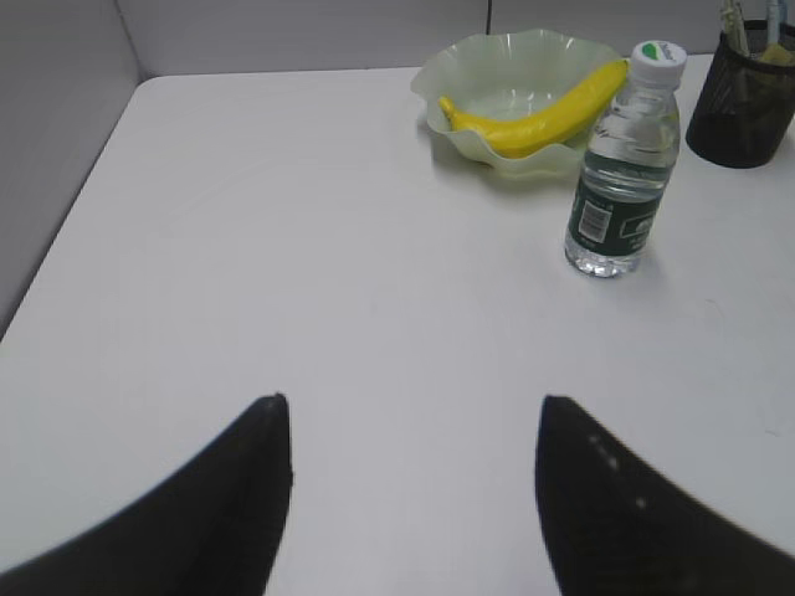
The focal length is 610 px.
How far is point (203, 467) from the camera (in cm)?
8.9
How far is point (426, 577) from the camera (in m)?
0.329
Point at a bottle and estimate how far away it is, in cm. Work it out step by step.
Location: (634, 145)
Endpoints: (591, 274), (668, 42)
Span in pixels = √((668 - 591)² + (274 - 42)²) = 244 px
Actual span ≈ 17.2 cm
Depth = focal length · actual span / span in pixels = 610 · 17.2 / 244 = 43.0 cm
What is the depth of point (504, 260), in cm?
48.8
